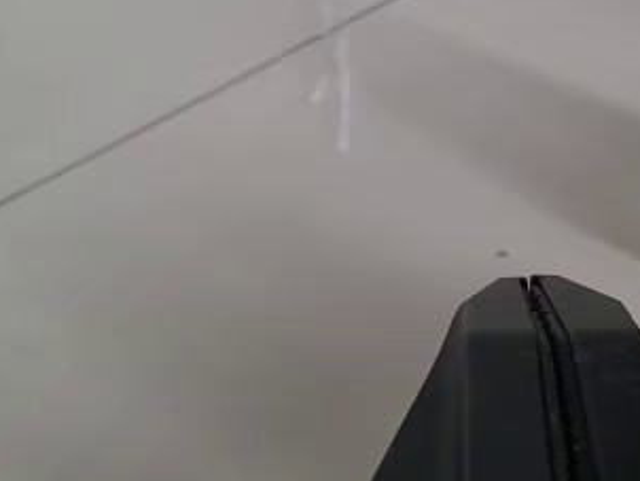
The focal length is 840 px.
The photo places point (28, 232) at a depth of 20.9 centimetres.
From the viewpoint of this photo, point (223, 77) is 23.5 centimetres away.
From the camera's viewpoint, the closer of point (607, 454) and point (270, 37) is point (607, 454).
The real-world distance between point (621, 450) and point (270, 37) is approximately 19.9 centimetres.
